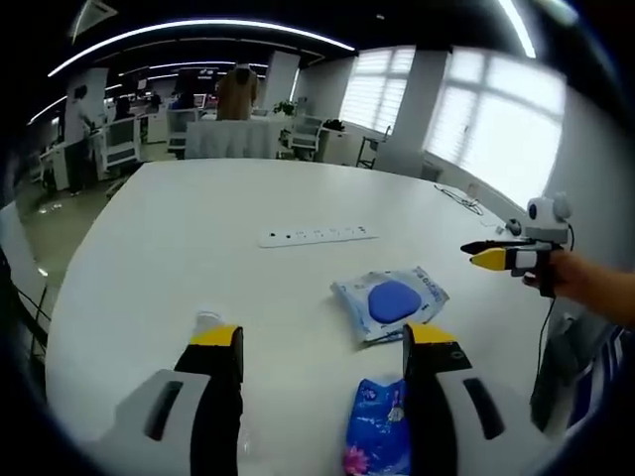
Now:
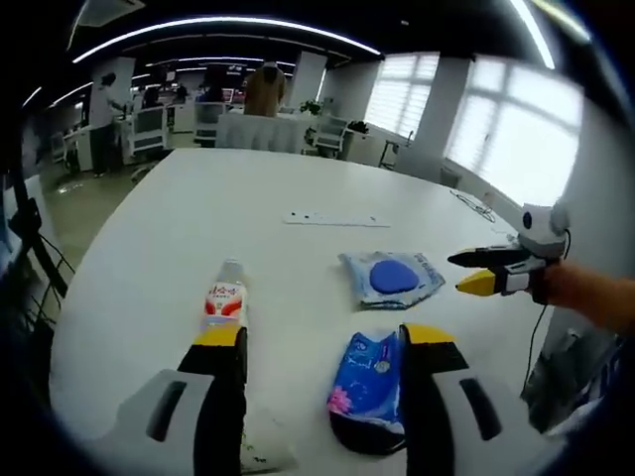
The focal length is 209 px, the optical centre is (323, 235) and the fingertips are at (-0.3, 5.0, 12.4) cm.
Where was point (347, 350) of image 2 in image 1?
[356, 400]
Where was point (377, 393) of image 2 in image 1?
[394, 446]
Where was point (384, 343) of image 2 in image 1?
[395, 387]
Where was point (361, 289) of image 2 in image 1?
[361, 324]
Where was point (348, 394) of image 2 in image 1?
[364, 452]
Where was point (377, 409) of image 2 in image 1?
[396, 464]
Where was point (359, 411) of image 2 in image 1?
[377, 469]
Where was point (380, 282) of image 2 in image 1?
[380, 310]
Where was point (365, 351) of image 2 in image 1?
[376, 400]
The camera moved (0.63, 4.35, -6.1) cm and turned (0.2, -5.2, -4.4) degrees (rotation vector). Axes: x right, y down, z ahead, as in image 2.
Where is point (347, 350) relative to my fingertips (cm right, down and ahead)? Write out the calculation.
Same point in image 1: (356, 400)
Lens distortion: too large to triangulate
Estimated depth ≈ 23.2 cm
Right of the camera ≈ 3.1 cm
Down from the camera ≈ 14.3 cm
From the fingertips = (right, down, depth) − fingertips = (3.1, 14.3, 23.2) − (-0.3, 5.0, 12.4) = (3.4, 9.3, 10.8) cm
Between the fingers? no
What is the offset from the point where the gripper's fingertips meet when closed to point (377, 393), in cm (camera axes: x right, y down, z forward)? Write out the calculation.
Same point in image 1: (394, 446)
Lens distortion: too large to triangulate
Estimated depth ≈ 16.9 cm
Right of the camera ≈ 5.7 cm
Down from the camera ≈ 16.6 cm
From the fingertips = (right, down, depth) − fingertips = (5.7, 16.6, 16.9) − (-0.3, 5.0, 12.4) = (6.0, 11.6, 4.5) cm
Between the fingers? no
